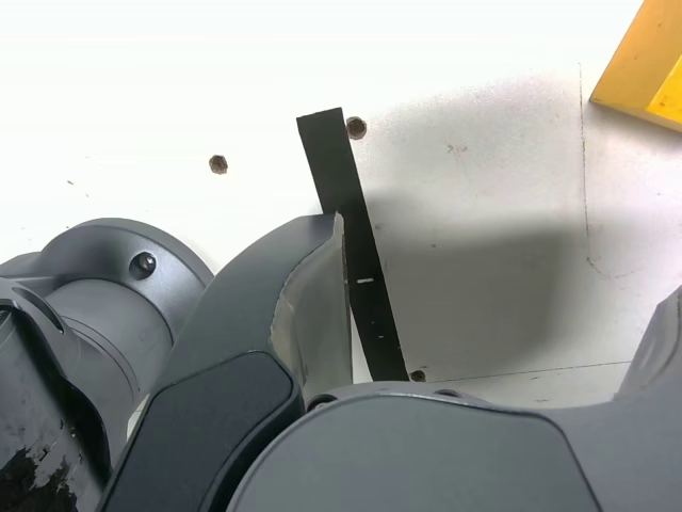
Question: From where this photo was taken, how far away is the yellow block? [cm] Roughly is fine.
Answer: ~13 centimetres

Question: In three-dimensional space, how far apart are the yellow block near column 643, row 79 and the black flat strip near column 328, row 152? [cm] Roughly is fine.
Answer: ~11 centimetres

